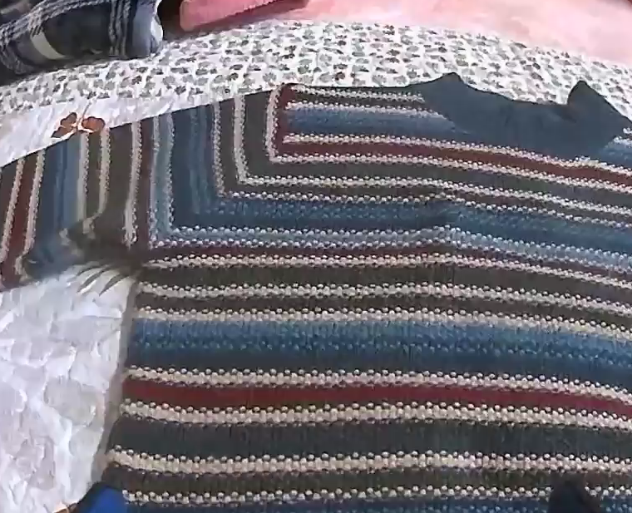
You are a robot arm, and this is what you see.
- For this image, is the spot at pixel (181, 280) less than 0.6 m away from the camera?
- yep
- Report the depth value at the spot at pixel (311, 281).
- 0.289 m
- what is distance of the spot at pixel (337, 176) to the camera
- 0.350 m
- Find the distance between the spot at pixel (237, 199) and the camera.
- 0.334 m
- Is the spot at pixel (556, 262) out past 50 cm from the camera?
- nope
